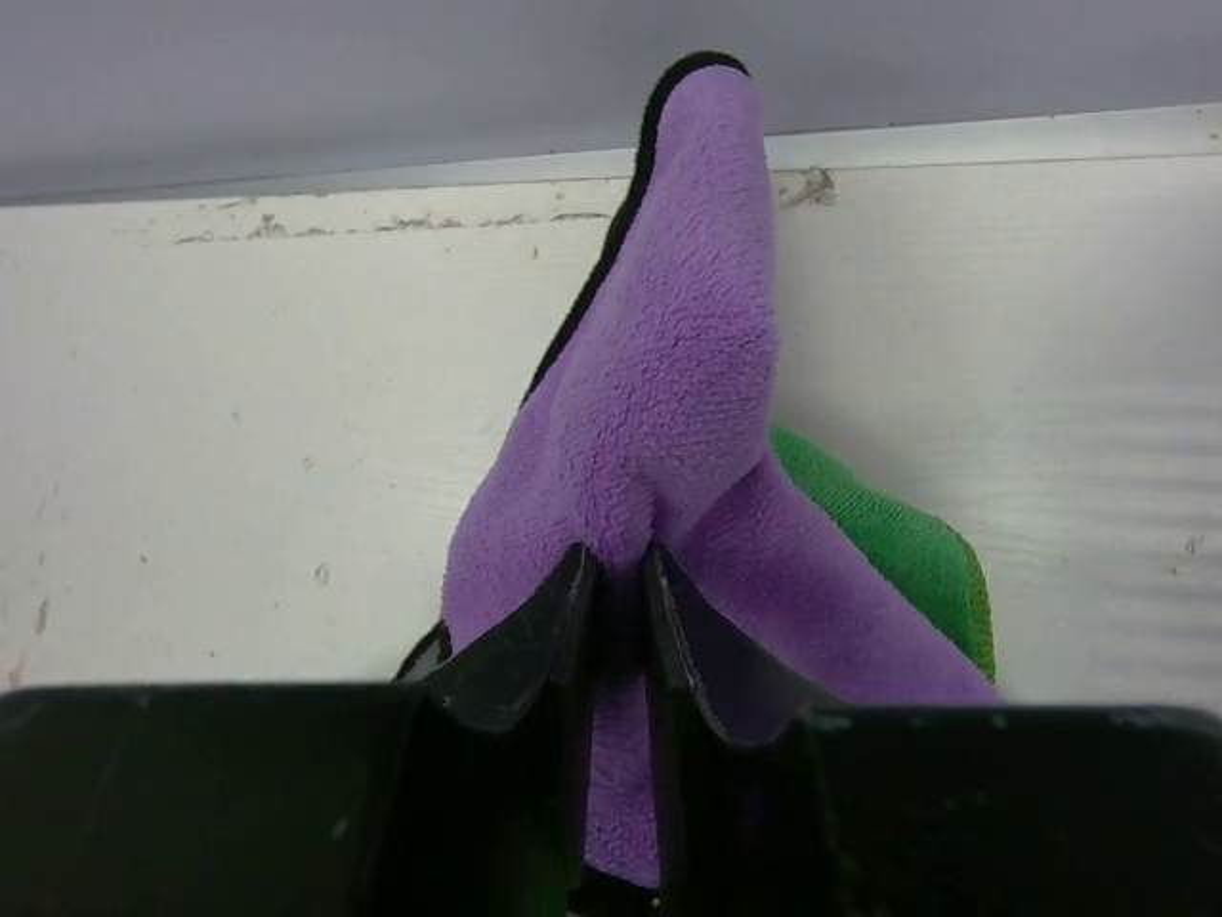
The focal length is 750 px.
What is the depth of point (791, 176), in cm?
25.5
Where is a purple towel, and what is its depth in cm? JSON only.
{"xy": [634, 447], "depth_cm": 13.1}
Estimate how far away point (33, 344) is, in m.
0.361
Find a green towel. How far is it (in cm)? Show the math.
Position in the image: (909, 545)
Opposite edges: (793, 432), (989, 621)
Size in pixels = sqrt((989 - 793)**2 + (621 - 432)**2) = 272 px
True size ~ 8.0 cm
Depth = focal length * true size / size in pixels = 750 * 8.0 / 272 = 22.1 cm
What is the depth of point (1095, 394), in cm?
22.3
